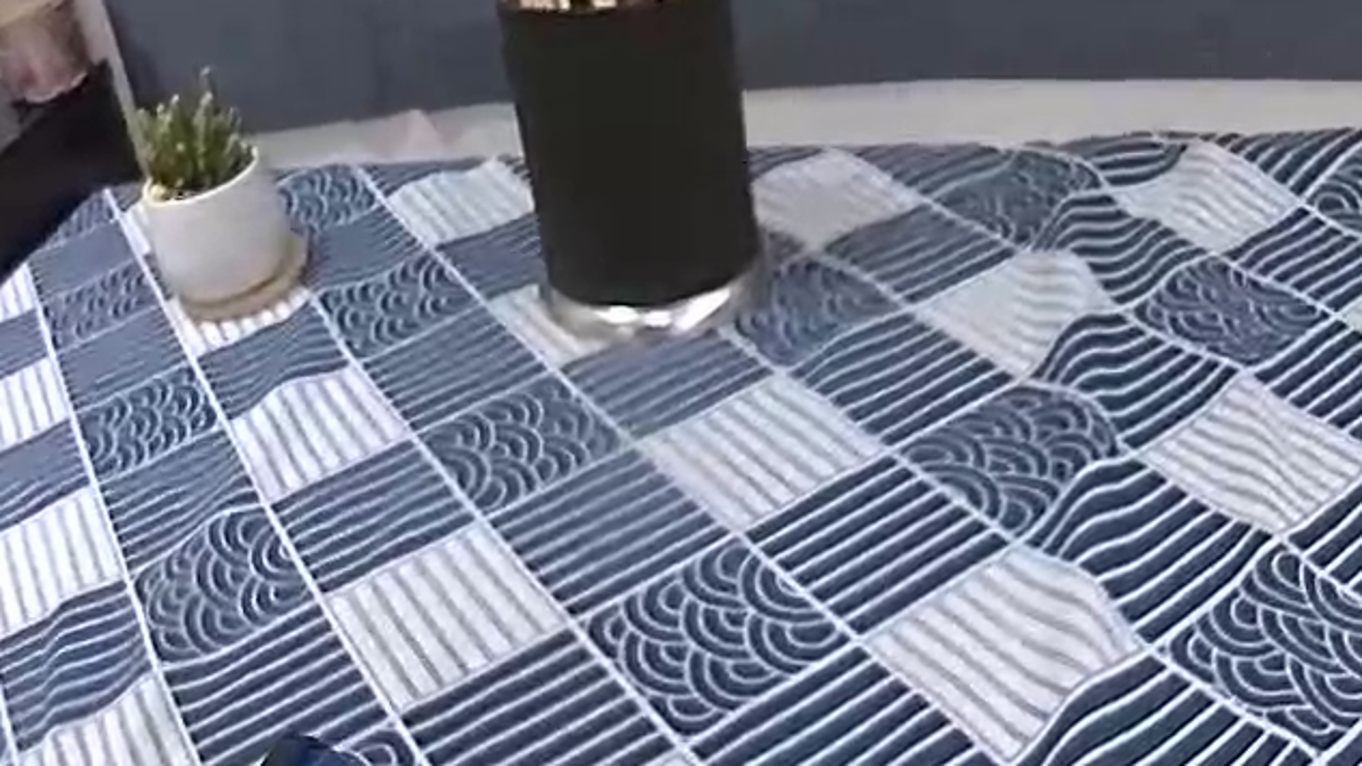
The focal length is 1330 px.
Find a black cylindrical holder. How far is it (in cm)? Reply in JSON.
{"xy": [627, 95], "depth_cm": 55.3}
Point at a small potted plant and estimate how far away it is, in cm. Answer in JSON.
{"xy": [220, 242], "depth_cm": 63.7}
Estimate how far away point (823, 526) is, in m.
0.508
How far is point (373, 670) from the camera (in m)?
0.454
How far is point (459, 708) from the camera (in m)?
0.439
